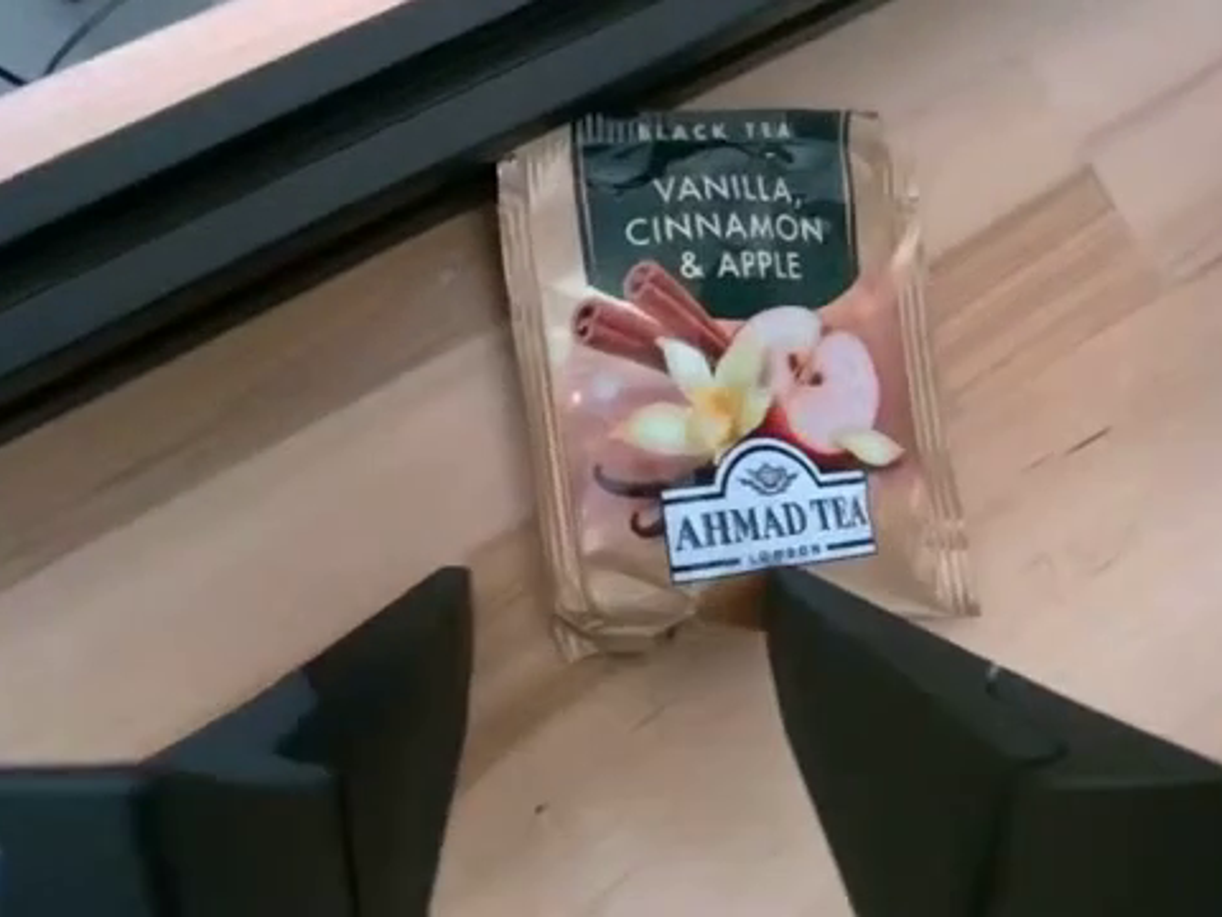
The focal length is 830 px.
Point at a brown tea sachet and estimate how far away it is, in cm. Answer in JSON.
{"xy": [714, 233], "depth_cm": 11.3}
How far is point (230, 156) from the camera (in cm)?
9.0
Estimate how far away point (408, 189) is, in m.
0.10
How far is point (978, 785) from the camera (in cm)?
6.3
